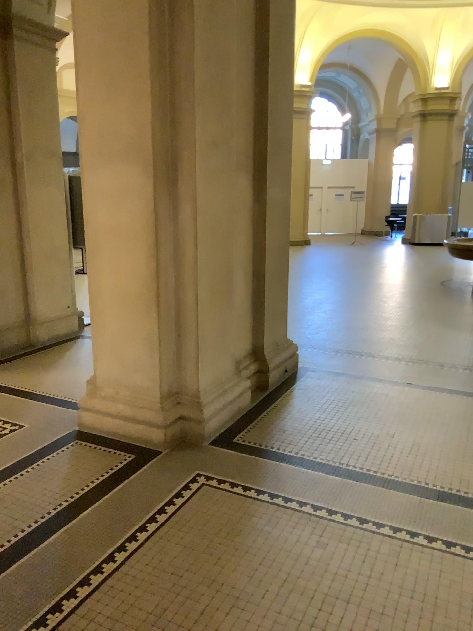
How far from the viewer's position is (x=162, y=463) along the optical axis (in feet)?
10.2

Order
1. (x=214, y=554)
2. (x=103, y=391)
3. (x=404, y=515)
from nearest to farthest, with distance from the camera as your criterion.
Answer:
(x=214, y=554), (x=404, y=515), (x=103, y=391)

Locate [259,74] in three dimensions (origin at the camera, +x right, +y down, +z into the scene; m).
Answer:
(0.17, -1.77, 3.94)

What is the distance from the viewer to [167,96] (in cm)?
313

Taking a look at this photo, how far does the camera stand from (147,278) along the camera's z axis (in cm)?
325

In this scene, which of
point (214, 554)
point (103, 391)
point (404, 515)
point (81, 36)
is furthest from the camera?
point (103, 391)

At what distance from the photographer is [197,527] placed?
249 cm

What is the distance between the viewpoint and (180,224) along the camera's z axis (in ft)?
10.8

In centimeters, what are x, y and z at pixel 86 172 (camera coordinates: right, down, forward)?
(-94, -85, 328)

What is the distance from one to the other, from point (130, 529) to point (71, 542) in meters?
0.27

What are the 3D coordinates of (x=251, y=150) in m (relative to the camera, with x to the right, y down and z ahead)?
(0.12, -1.22, 4.02)

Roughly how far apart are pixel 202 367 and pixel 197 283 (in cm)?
56

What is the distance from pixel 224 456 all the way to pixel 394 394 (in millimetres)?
1659

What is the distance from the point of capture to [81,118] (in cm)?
322

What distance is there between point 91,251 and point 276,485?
74.3 inches

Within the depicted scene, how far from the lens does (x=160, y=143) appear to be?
3.17 meters

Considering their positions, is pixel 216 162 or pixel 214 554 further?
pixel 216 162

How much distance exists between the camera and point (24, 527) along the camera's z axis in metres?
2.47

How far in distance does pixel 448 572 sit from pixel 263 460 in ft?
3.91

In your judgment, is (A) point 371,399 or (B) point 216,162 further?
(A) point 371,399

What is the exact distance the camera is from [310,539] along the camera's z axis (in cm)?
240

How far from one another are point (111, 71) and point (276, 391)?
2.61 metres
